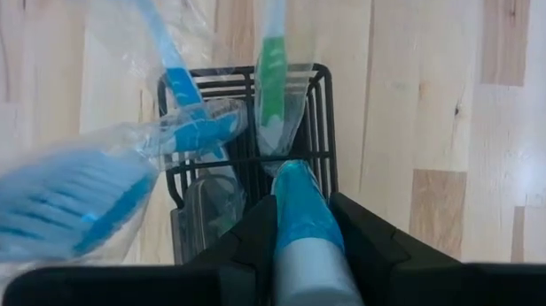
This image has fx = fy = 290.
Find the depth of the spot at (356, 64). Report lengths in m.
I'd say 0.227 m.
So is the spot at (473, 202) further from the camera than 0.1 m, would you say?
yes
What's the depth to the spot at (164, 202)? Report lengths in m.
About 0.221 m from the camera.
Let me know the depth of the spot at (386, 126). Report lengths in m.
About 0.229 m.
